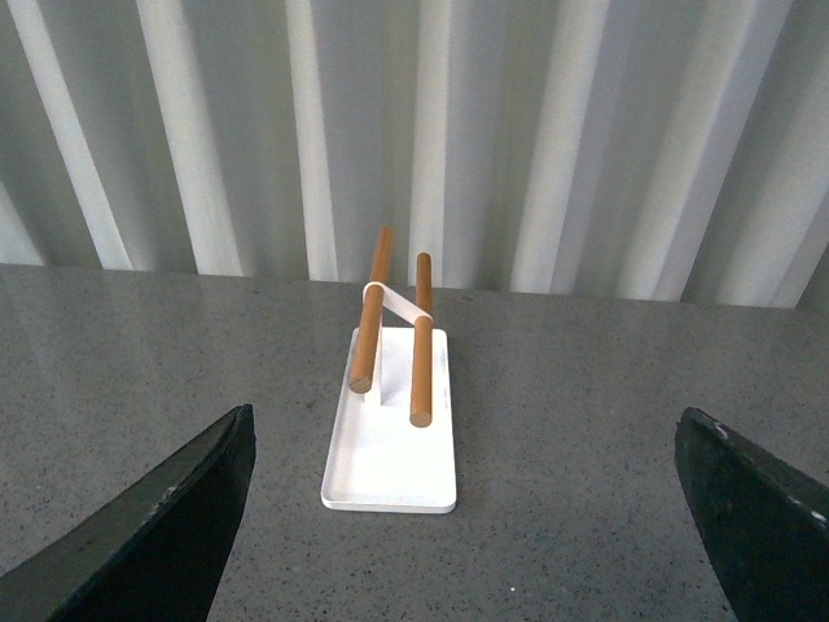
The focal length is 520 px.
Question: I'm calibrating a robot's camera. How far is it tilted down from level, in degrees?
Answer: 31

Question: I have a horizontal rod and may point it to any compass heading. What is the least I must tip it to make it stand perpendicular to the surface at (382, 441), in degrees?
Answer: 89

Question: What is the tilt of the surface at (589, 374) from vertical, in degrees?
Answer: 90

